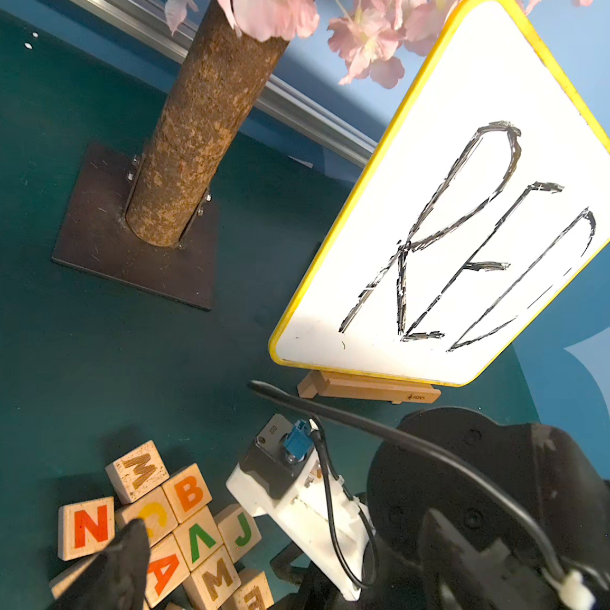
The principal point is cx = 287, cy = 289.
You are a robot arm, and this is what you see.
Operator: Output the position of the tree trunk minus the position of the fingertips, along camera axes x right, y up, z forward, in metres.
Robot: (-0.034, 0.198, 0.124)
